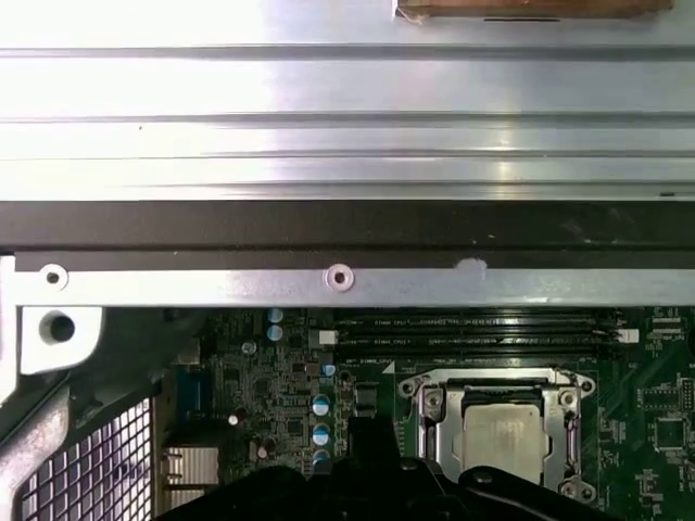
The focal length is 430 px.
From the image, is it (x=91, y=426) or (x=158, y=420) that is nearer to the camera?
(x=91, y=426)

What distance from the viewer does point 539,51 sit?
9.69 inches

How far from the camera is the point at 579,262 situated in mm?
74

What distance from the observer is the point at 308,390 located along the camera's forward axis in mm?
221

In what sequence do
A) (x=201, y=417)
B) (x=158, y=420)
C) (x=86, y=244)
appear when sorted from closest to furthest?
(x=86, y=244), (x=158, y=420), (x=201, y=417)

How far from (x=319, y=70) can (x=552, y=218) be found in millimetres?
207

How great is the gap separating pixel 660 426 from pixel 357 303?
0.235m

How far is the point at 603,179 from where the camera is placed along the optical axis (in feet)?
0.834

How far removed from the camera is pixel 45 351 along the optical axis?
76 mm

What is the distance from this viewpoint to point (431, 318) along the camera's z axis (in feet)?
0.727

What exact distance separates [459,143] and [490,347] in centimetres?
11.6

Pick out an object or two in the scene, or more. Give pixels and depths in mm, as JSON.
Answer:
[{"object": "silver cpu cover", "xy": [436, 404], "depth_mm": 217}]

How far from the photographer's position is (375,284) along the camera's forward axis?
0.244 ft

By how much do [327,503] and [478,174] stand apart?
208 mm

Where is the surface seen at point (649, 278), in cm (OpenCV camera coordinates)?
(5.3, 0.2, 7.5)

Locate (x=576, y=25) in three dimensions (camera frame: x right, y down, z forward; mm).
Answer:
(133, -138, 246)

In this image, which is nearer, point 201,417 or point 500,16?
point 201,417

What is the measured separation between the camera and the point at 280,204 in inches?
2.90
